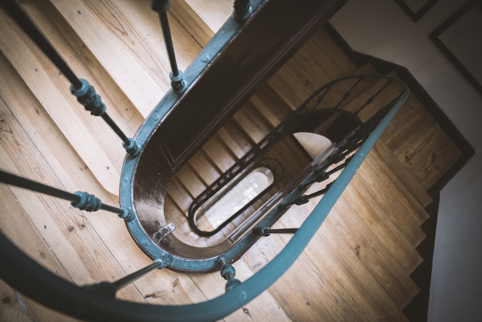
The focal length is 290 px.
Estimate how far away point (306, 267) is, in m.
1.929
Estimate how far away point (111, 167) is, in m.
1.618
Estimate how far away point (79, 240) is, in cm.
154.4
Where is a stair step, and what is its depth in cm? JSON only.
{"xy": [373, 255], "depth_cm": 220.1}
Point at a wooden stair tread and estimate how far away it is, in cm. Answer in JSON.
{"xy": [420, 143], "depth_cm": 293.1}
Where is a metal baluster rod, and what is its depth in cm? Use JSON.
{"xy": [130, 277], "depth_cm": 95.5}
